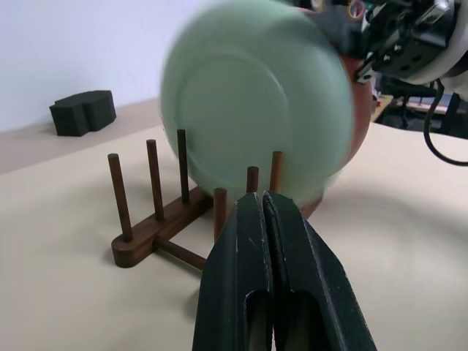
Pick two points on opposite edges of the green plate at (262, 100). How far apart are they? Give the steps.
Actual size ≈ 17.3 cm
Opposite edges: (161, 94), (353, 107)
Size in the image = √((353 - 161)² + (107 - 94)²) = 192 px
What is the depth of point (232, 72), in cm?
22.8
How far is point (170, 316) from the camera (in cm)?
19.8
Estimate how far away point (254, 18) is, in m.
0.207
